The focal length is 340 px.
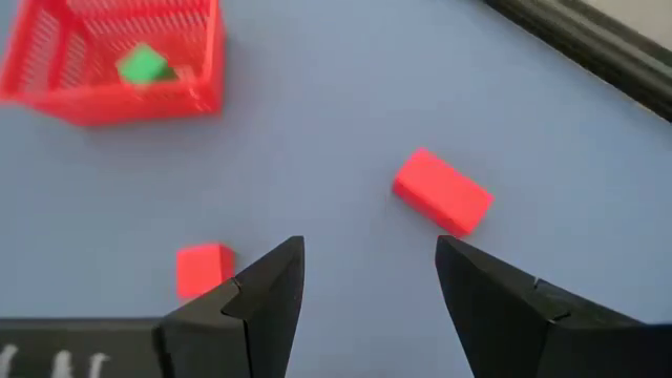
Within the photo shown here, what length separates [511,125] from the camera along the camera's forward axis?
263mm

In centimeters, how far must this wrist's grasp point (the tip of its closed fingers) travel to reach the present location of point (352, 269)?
13.1

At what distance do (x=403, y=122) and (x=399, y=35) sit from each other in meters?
0.087

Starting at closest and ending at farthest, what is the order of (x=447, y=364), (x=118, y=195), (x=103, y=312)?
(x=447, y=364)
(x=103, y=312)
(x=118, y=195)

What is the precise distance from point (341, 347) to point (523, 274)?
0.556 ft

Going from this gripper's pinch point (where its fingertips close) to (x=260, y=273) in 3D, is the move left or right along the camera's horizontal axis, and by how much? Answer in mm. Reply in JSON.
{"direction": "left", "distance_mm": 28}

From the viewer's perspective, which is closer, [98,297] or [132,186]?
[98,297]

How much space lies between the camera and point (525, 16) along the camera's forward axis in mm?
283

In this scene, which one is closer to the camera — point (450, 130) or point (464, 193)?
point (464, 193)

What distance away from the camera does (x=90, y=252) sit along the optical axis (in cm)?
25.0

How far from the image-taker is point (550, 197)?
242 mm

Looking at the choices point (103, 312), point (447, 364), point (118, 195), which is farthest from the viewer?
point (118, 195)

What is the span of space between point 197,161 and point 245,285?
8.79 inches

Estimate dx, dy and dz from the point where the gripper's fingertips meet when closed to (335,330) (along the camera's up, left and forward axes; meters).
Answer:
(-0.073, 0.011, 0.113)

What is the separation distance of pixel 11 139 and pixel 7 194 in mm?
51

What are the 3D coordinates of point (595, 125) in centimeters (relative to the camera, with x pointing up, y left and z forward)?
(5.0, -19.9, 25.8)

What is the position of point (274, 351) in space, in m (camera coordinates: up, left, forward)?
(-0.035, 0.014, 0.073)

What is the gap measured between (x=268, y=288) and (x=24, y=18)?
31.8 cm

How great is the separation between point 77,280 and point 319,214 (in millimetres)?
182

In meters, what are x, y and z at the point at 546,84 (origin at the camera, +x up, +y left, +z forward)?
(0.086, -0.170, 0.272)

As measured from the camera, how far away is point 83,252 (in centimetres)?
25.0

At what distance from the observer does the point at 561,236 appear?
232 mm

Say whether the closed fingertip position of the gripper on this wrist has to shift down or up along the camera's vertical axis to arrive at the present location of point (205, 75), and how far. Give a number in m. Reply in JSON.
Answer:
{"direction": "up", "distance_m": 0.097}

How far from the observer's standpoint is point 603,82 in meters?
0.270

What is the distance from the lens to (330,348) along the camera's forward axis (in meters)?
0.219

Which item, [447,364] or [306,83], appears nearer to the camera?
[447,364]

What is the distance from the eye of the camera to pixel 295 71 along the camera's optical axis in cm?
29.1
